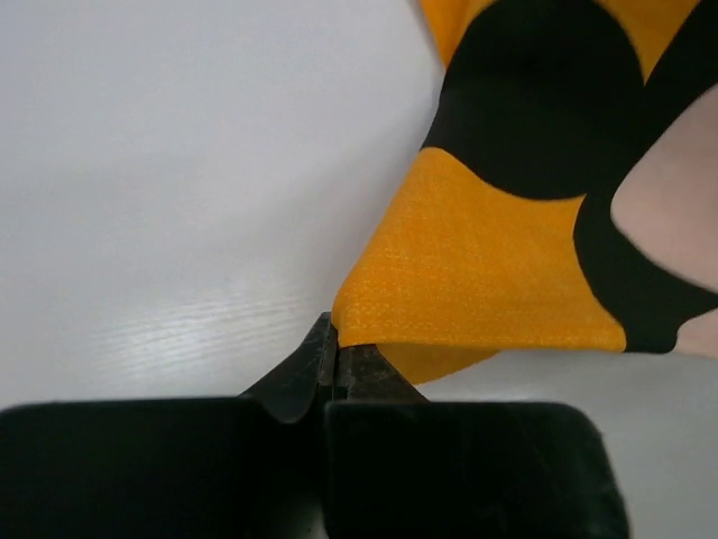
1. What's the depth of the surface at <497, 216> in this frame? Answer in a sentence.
It's about 17.9 cm away.
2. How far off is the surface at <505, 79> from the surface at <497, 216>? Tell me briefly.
approx 9.7 cm
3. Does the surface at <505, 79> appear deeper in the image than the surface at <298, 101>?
no
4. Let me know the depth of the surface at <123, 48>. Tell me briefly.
About 26.8 cm.
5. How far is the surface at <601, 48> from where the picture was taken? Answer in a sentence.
It's roughly 20.7 cm from the lens.
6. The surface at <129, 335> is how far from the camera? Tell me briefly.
Close to 24.6 cm.
